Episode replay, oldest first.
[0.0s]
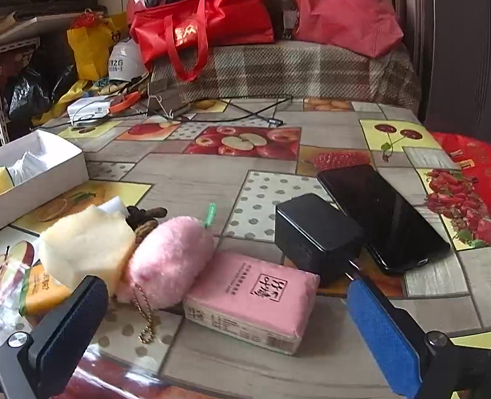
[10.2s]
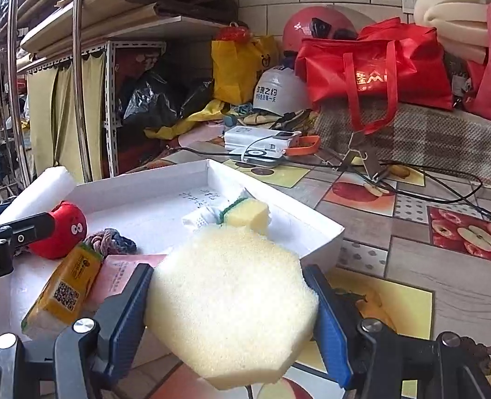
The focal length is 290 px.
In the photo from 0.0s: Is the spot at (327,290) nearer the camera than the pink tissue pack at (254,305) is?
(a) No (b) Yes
(a) No
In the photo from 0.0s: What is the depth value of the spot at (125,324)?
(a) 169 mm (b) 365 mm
(a) 169 mm
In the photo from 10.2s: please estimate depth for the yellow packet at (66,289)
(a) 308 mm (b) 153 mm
(b) 153 mm
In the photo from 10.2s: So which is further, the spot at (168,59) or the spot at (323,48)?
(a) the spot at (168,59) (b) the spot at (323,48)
(a) the spot at (168,59)
